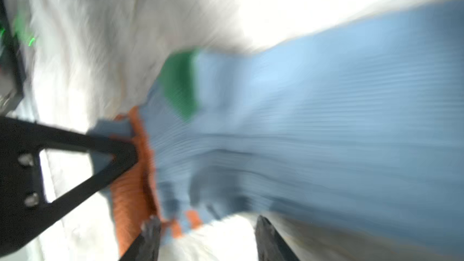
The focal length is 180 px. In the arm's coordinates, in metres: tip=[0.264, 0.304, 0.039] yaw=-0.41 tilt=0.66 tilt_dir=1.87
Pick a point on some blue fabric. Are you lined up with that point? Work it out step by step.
Blue fabric: at (330, 133)
Spot straight below the gripper: (225, 208)
Error right in the picture: about 0.058 m
Error up in the picture: about 0.046 m
Picture right, in the arm's axes = (cos(yaw), sin(yaw)) = (cos(-0.41), sin(-0.41)) = (0.917, -0.399)
Picture up, in the arm's axes = (-sin(yaw), cos(yaw)) = (0.399, 0.917)
Move = error right * picture right + error up * picture up = 0.058 * (0.917, -0.399) + 0.046 * (0.399, 0.917) = (0.072, 0.019) m
New position = tip + move = (0.264, 0.304) + (0.072, 0.019) = (0.336, 0.323) m
Distance to move = sqrt(0.072^2 + 0.019^2) = 0.074 m
Lined up (within 0.02 m)? 0.074 >= 0.02, so no
